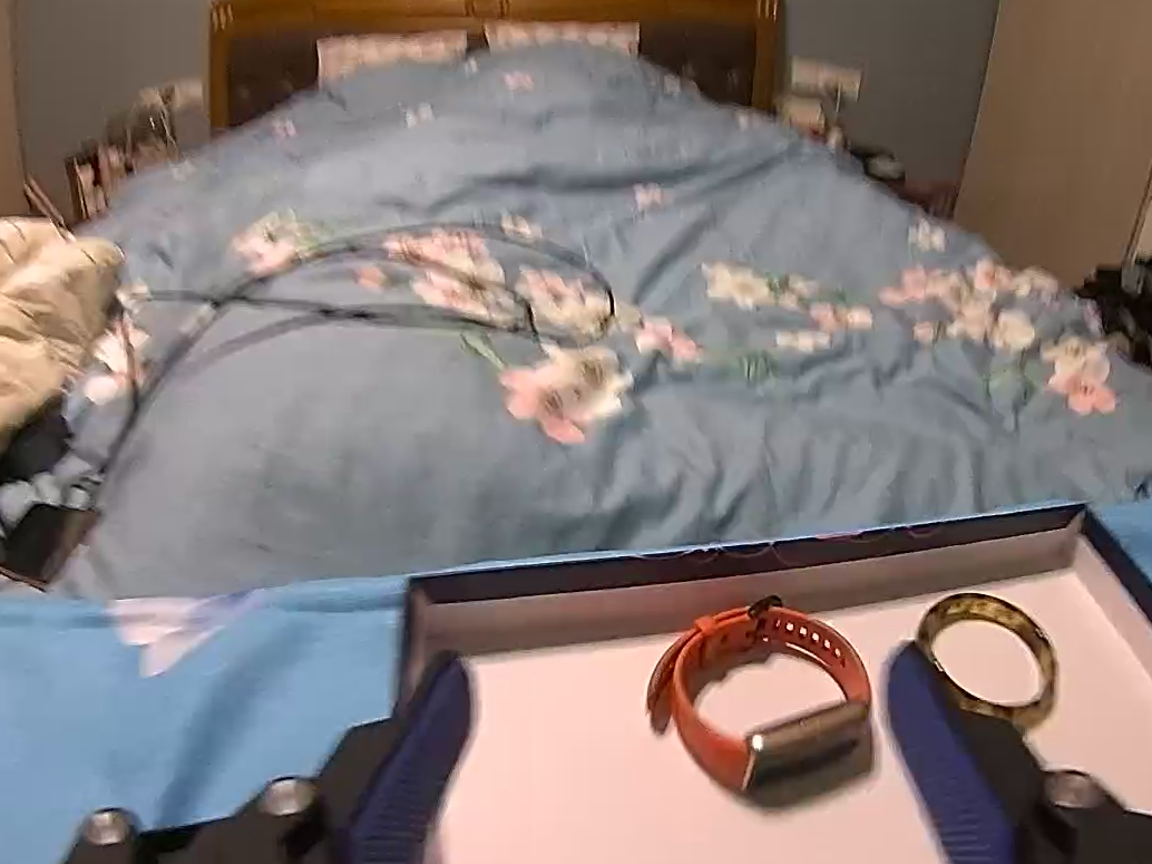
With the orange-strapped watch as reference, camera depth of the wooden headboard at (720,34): farther.
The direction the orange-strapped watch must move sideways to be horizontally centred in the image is left.
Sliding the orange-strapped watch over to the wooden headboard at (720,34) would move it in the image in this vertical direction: up.
